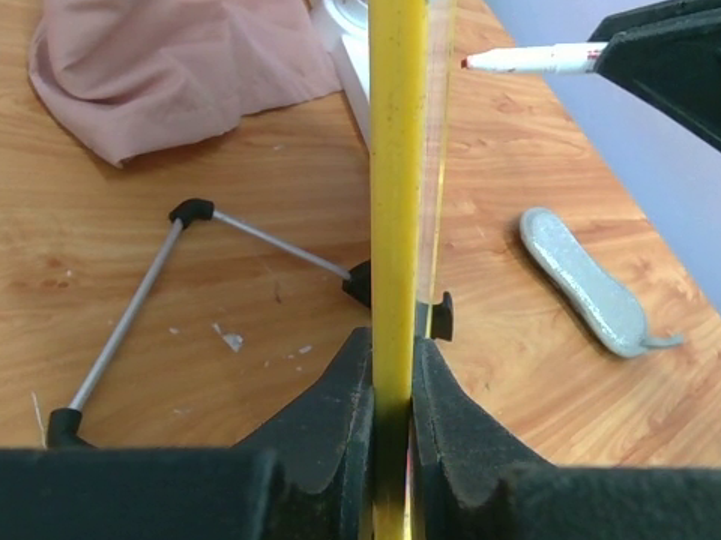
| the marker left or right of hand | Right. |
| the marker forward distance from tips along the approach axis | 10.6 centimetres. |
